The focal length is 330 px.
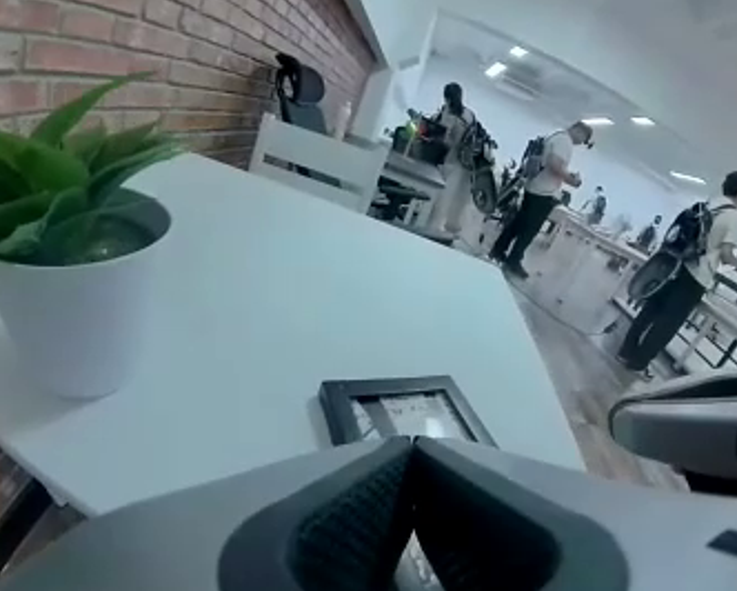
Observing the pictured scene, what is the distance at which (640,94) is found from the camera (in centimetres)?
227.3

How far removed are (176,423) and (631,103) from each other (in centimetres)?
390.1

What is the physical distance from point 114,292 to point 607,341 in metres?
3.243

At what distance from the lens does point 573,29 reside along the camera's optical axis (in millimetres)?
2124

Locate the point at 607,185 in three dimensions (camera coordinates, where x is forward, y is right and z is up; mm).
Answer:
(3421, 2946, 1347)

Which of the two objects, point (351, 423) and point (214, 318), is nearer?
point (351, 423)

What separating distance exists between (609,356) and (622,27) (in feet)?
9.758

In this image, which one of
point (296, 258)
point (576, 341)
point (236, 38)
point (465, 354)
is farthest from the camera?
point (576, 341)

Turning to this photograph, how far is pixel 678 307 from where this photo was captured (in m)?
1.780

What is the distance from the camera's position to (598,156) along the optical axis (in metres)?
3.265

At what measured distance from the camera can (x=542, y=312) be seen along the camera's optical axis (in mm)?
2664

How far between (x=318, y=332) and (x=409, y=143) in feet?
6.908

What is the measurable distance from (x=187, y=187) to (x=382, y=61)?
8.226 feet

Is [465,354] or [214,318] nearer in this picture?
[214,318]

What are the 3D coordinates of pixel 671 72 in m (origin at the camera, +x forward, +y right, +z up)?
(2.058, 2.875, 2.134)

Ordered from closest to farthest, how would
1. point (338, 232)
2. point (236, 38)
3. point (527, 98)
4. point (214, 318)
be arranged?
1. point (214, 318)
2. point (338, 232)
3. point (236, 38)
4. point (527, 98)

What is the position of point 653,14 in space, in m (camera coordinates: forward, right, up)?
(1.813, 2.559, 2.571)

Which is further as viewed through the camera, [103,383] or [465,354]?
[465,354]

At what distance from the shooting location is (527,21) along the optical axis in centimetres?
218.4

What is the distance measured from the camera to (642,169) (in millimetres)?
3171

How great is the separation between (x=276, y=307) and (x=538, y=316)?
8.772ft

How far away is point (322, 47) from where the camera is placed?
1390 mm

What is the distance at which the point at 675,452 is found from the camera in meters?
0.113
